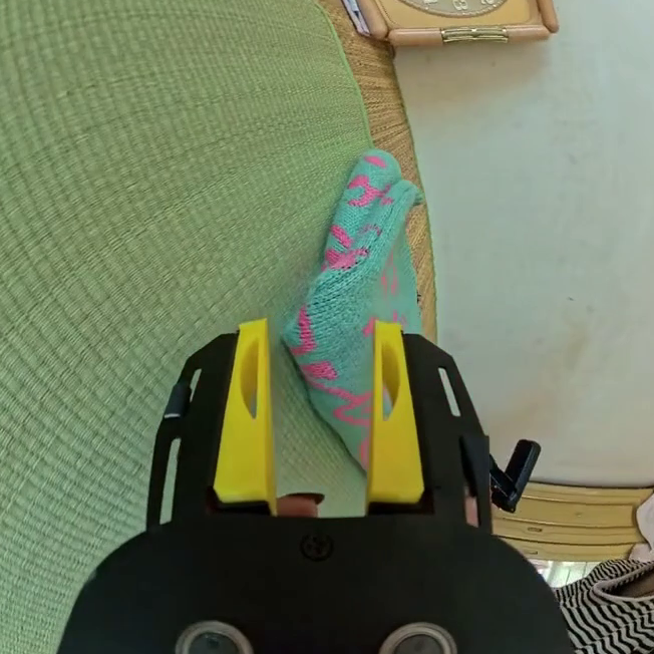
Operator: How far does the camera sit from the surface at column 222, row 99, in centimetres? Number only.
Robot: 13
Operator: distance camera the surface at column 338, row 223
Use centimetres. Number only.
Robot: 23
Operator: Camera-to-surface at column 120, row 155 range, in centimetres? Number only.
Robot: 9
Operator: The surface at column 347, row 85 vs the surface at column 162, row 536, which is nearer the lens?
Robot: surface at column 162, row 536
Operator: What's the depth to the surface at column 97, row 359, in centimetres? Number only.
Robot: 10
